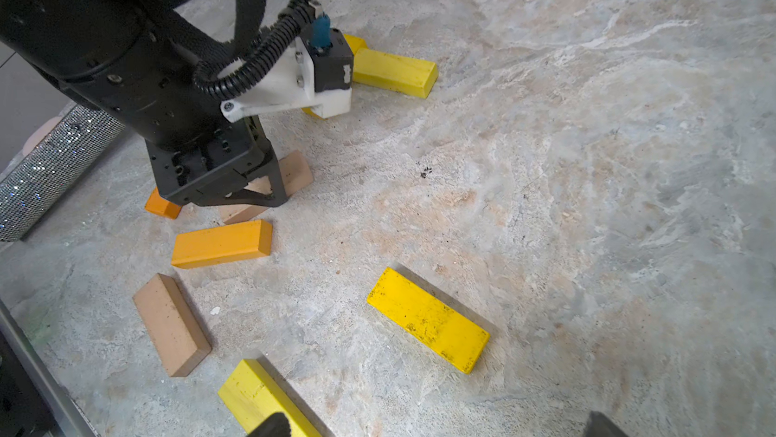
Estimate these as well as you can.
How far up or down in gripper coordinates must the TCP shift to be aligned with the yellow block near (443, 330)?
down 6.0 cm

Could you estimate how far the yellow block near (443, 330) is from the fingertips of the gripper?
12.6 cm

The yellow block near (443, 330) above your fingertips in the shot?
yes

